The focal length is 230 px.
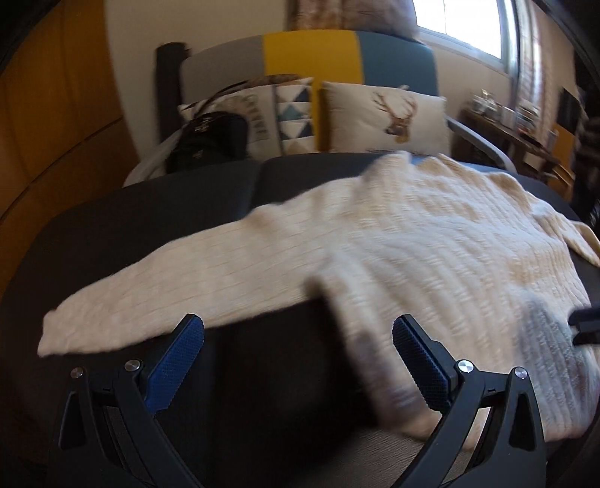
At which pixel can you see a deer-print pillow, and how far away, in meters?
(389,116), 0.650 meters

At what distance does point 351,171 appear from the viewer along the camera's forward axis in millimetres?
370

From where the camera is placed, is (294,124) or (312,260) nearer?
(312,260)

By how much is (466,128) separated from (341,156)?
0.700m

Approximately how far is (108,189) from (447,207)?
1.374 m

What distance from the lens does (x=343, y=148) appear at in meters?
0.735

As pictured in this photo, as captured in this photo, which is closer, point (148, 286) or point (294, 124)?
point (148, 286)

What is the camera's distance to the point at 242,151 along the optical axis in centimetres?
64.1

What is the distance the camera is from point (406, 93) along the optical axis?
0.641m

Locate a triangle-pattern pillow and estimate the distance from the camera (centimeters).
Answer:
(292,116), 66.9 centimeters

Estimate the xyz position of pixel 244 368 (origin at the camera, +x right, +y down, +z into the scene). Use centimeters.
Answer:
(-4.3, 9.6, 17.0)

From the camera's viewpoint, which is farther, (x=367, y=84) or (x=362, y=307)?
(x=367, y=84)

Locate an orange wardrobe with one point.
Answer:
[56, 131]

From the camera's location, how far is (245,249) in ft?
0.781

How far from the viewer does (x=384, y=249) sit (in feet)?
0.692

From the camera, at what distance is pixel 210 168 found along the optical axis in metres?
0.414

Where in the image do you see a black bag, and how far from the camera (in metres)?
(210, 140), 0.632 metres

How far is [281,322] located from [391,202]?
200 millimetres

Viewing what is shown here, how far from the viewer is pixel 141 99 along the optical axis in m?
0.844

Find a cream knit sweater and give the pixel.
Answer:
(412, 240)

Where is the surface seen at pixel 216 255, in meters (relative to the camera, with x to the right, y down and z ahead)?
(-0.086, 0.003, 0.238)

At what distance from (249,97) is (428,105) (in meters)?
0.657

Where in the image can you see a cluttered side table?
[501,120]
